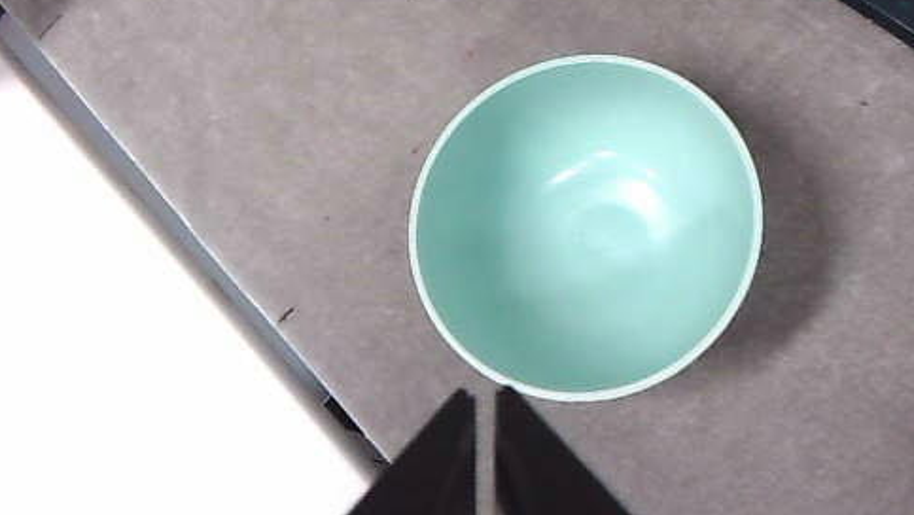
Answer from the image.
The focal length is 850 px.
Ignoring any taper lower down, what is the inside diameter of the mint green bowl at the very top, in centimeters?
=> 11.4
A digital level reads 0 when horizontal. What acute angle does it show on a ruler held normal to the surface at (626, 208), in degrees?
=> 80
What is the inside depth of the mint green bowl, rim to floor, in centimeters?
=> 4.8
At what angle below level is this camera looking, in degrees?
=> 67
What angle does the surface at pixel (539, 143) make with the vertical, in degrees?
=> 29
